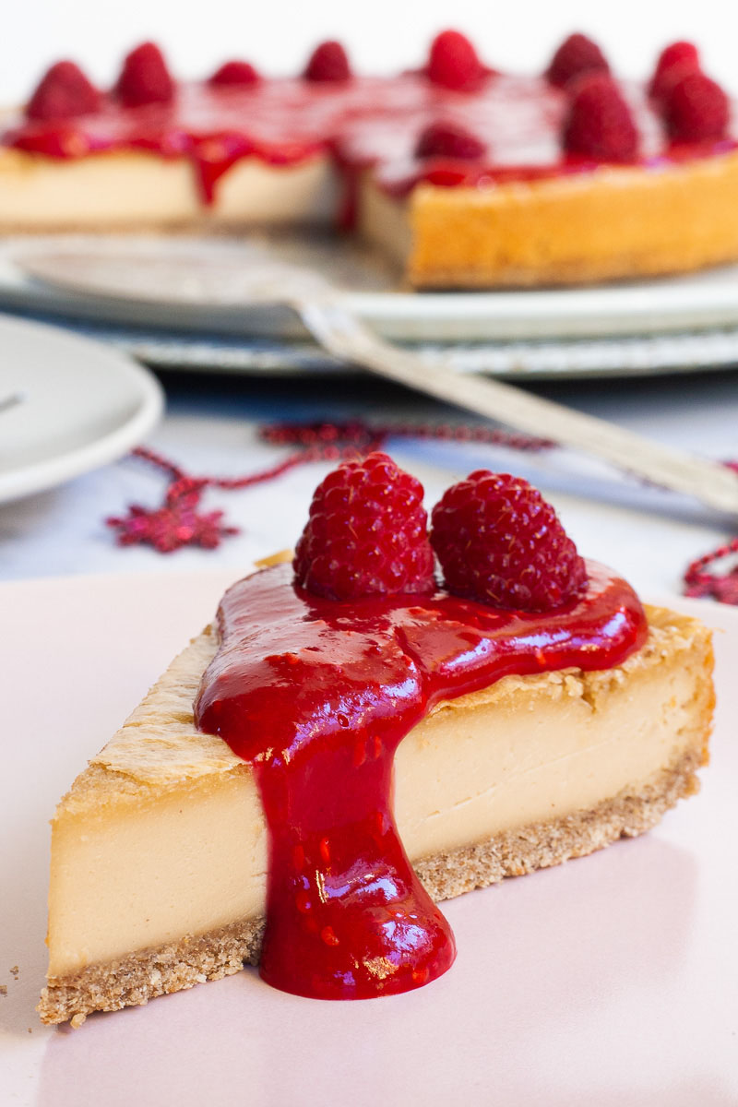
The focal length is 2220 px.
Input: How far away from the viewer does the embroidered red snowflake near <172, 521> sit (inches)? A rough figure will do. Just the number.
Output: 17
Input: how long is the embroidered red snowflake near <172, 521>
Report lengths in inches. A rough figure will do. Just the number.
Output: 1
